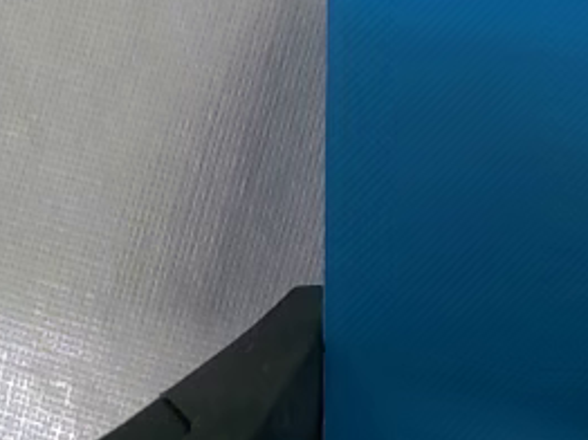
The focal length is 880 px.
point (366,423) distance from lens (centimeters) ... 9.1
point (142,66) or point (420,358) farther away ... point (142,66)
depth excess of point (102,160) over point (537,129) (centimeters) ... 4.9
